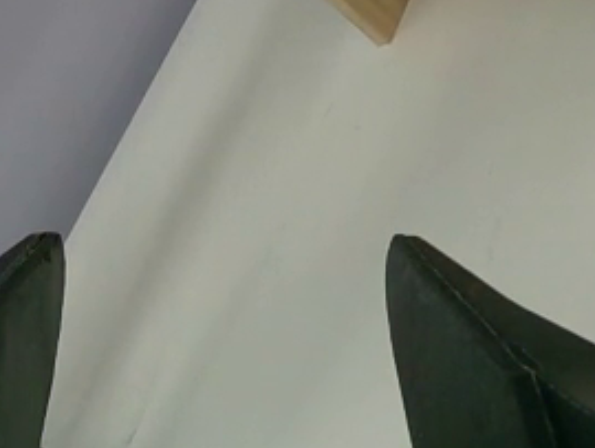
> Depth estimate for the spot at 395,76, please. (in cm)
61.6cm.
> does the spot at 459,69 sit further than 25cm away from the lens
Yes.
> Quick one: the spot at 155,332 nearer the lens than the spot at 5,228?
Yes.
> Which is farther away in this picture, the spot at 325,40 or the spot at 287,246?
The spot at 325,40.
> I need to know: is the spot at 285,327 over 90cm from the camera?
No.
